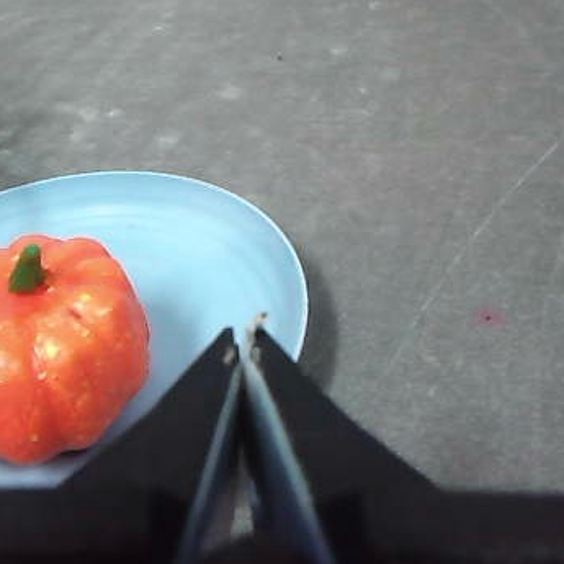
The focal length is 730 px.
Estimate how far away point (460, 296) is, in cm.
29.9
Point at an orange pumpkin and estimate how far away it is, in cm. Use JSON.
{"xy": [31, 337], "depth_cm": 22.9}
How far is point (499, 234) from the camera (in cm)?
32.8
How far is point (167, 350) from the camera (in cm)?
28.9
